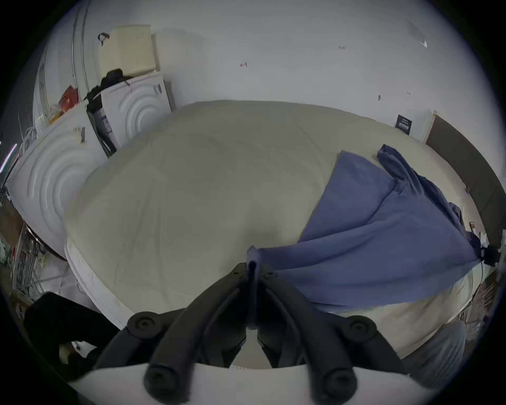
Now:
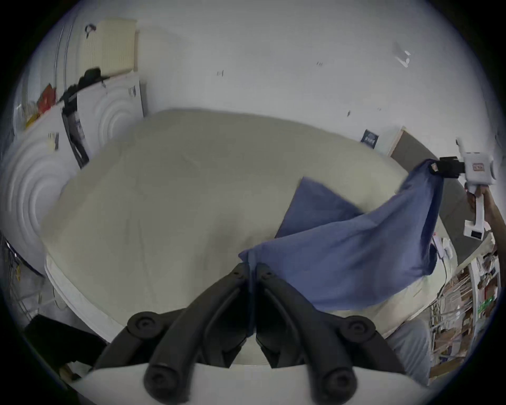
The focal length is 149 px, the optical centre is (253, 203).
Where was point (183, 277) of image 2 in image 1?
[201, 256]
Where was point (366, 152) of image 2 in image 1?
[401, 137]
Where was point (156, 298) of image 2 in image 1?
[167, 279]
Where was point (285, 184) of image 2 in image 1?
[321, 159]
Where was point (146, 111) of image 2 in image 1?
[173, 106]
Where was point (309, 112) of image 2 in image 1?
[339, 97]
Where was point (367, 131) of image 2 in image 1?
[400, 116]
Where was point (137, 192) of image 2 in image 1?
[161, 171]
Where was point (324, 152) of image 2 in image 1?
[359, 133]
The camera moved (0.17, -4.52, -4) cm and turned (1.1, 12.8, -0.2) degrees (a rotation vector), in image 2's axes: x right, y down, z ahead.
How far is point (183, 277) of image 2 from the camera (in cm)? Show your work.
Match in image 1: (201, 256)
Lens distortion: too large to triangulate
Estimated depth ≈ 20.6 cm
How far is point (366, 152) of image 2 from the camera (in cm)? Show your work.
Match in image 1: (401, 137)
Lens distortion: too large to triangulate
Estimated depth ≈ 79.7 cm
